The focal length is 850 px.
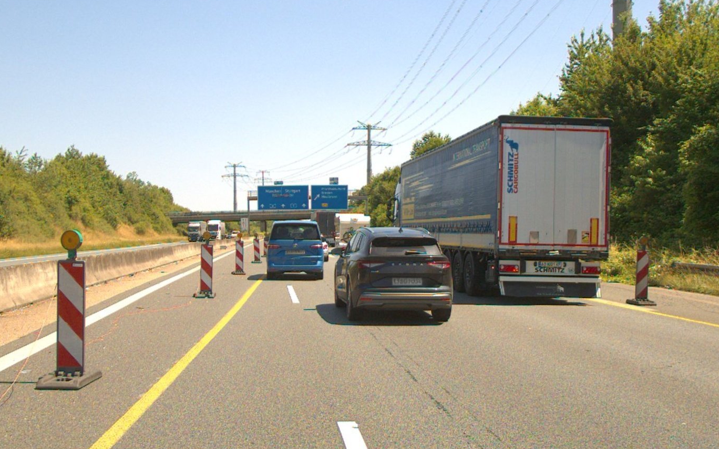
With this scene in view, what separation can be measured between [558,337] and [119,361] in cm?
636

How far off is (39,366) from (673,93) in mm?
38559

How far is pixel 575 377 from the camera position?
917 centimetres

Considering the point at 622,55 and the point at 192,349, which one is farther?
the point at 622,55

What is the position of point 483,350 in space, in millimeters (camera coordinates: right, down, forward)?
(1610, 1566, 11080)

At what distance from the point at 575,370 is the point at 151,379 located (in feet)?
15.3

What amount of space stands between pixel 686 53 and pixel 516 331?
32253 mm

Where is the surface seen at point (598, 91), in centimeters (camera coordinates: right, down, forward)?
(1338, -711, 4773)

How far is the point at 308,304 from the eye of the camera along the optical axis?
703 inches

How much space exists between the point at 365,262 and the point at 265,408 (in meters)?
6.75

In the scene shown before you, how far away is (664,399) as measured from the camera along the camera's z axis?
315 inches

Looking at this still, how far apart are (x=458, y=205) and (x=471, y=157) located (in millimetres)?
1751

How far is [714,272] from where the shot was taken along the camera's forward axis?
24.1 metres

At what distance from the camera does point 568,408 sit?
7.47 m

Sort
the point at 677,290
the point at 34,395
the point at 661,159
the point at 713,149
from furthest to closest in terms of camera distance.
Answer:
1. the point at 661,159
2. the point at 713,149
3. the point at 677,290
4. the point at 34,395

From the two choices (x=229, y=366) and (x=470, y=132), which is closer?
(x=229, y=366)

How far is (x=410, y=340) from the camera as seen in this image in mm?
11969

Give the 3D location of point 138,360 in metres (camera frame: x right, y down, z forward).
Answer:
(-2.59, 1.53, 9.91)

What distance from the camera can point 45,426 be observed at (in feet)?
21.5

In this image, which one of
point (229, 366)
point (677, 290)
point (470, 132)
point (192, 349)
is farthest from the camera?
point (677, 290)

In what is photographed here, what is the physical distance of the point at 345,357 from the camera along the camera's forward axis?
10404mm

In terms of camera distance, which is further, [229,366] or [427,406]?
[229,366]

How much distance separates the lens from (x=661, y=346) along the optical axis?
11759 mm
